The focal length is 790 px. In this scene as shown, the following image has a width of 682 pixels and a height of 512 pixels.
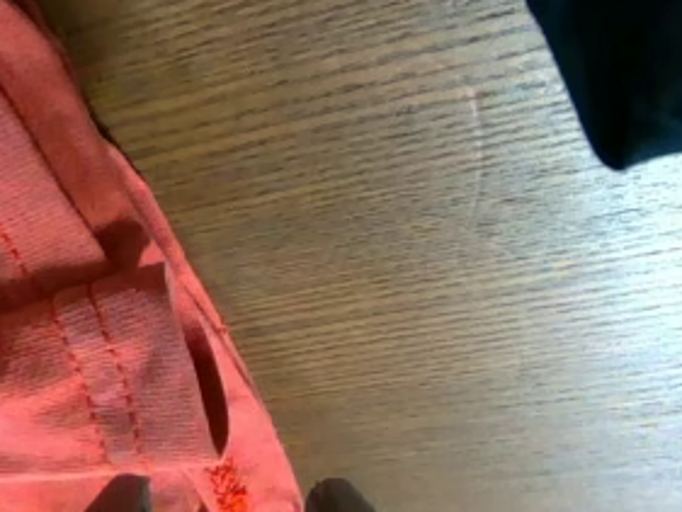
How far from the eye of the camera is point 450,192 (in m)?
0.131

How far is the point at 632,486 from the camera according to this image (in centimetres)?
20.3

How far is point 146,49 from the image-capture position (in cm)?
10.8

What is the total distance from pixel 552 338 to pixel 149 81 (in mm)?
93

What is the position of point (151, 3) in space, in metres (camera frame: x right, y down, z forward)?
(-0.026, -0.034, 0.103)

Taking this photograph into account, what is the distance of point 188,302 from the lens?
136 mm

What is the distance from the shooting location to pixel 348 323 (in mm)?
154

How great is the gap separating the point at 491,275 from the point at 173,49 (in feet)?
0.230

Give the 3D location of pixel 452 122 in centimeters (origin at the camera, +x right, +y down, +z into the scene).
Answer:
(1.6, -2.0, 12.1)

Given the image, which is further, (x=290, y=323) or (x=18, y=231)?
(x=290, y=323)

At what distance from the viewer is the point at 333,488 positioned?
89 mm

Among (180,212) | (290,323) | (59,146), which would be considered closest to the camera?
(59,146)

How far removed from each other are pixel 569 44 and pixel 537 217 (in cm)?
4.8

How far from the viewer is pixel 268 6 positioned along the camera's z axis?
0.105 metres

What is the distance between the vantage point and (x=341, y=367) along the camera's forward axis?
16.3cm

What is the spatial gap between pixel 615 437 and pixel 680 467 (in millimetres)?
22

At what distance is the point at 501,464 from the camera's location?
0.194 m

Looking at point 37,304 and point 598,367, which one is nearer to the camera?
point 37,304

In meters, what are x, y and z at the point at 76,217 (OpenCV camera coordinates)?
(-0.038, -0.006, 0.109)

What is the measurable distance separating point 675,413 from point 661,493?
0.036 metres

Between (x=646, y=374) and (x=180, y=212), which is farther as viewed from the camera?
(x=646, y=374)

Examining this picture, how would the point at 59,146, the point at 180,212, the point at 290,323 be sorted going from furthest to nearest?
the point at 290,323 → the point at 180,212 → the point at 59,146

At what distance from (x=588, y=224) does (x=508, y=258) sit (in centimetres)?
1.4
